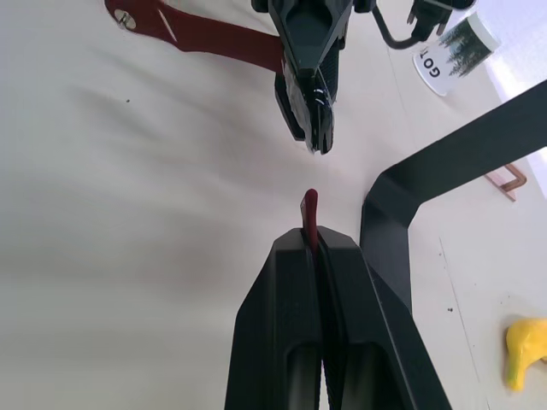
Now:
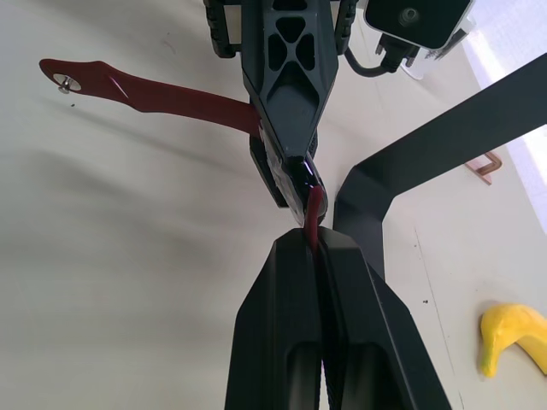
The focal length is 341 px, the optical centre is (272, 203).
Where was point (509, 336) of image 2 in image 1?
[537, 351]
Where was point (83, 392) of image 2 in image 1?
[135, 360]
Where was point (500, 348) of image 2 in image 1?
[527, 362]
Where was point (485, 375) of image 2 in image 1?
[512, 389]
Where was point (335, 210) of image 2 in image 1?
[363, 214]
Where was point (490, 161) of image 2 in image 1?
[514, 177]
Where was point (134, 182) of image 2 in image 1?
[181, 174]
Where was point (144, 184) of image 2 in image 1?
[189, 177]
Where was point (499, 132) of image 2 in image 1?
[527, 140]
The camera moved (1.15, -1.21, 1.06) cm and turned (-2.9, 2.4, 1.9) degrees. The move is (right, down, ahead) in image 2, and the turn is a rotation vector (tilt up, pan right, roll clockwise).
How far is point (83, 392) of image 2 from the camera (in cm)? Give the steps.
Same point in image 1: (135, 360)
Lens distortion: small
Corrected for the turn = (135, 360) rotated by (2.9, -2.4, -1.9) degrees = (126, 347)
Parallax in y = 347 - 392 = -45 px
Pixels from centre = 347 - 203 = 144 px
Depth = (focal length * move down - pixels from centre * move ahead) / parallax = (341 * (-1.21) - 144 * 1.06) / (-45) = (-412.61 - 152.64) / (-45) = -565.25 / (-45) = 12.6 cm
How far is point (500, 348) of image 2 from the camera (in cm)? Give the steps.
Same point in image 1: (527, 362)
Lens distortion: small
Corrected for the turn = (527, 362) rotated by (2.9, -2.4, -1.9) degrees = (505, 329)
Parallax in y = 329 - 348 = -19 px
Pixels from centre = 329 - 203 = 126 px
Depth = (focal length * move down - pixels from centre * move ahead) / parallax = (341 * (-1.21) - 126 * 1.06) / (-19) = (-412.61 - 133.56) / (-19) = -546.17 / (-19) = 28.7 cm
